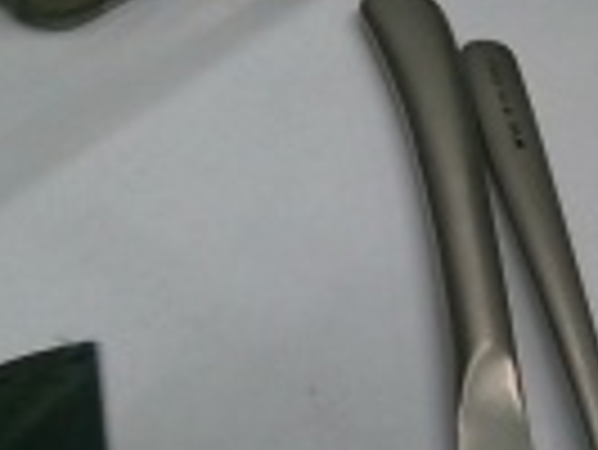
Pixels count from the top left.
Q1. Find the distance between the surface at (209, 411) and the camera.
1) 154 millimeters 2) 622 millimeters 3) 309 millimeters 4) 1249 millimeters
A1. 1

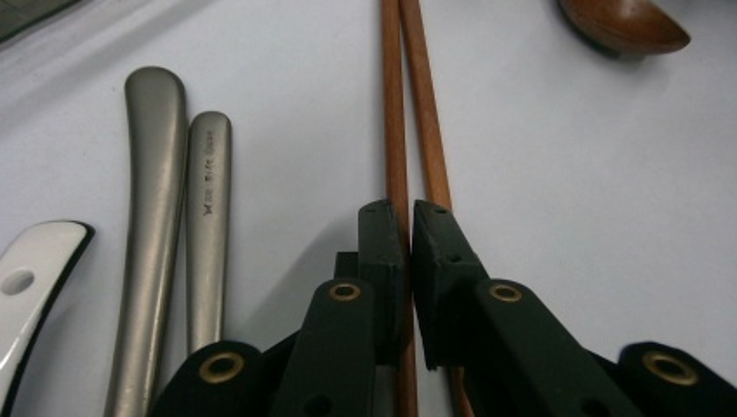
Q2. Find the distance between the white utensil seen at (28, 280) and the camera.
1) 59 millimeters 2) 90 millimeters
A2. 2

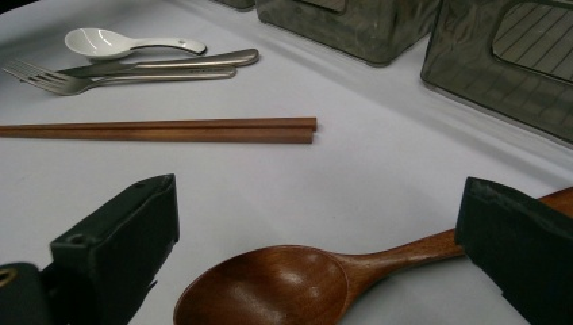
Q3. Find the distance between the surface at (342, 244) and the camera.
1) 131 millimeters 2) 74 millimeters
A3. 1

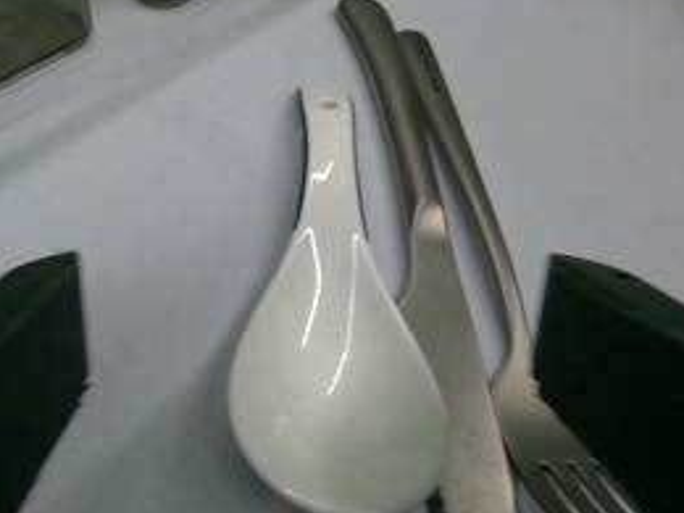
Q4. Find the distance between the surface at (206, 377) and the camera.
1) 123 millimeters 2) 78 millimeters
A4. 1

